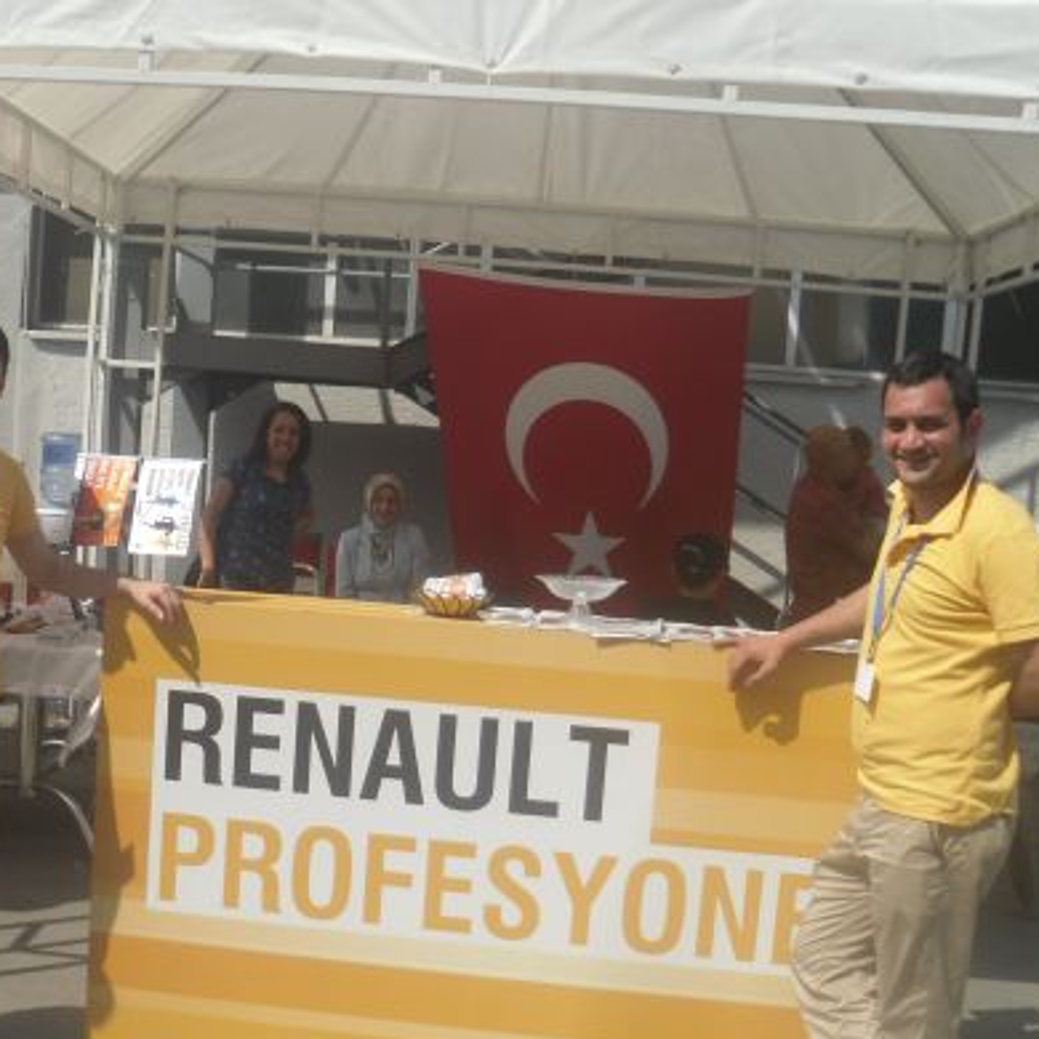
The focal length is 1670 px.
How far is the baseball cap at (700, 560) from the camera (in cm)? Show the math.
Opposite edges: (699, 533), (699, 588)
Real span: about 17.7 cm
Apparent span = 588 - 533 = 55 px
Distance = focal length * real span / apparent span = 1670 * 17.7 / 55 = 537.4 cm
